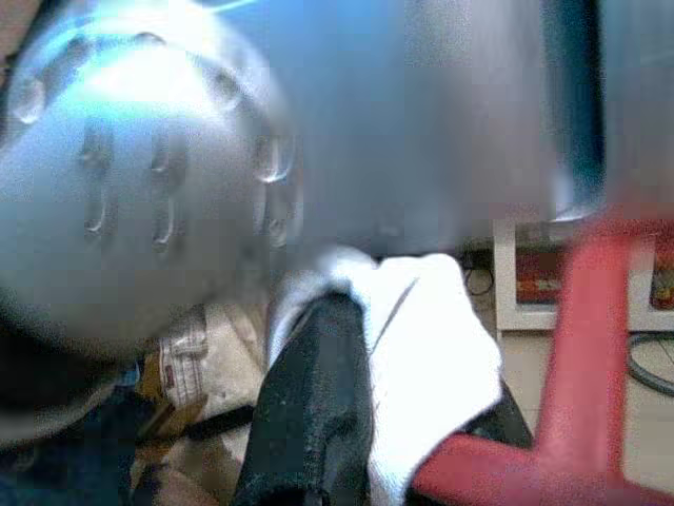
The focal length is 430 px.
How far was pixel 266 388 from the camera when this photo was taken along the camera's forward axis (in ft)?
0.236

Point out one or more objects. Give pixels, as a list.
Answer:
- soft white cloth (420, 347)
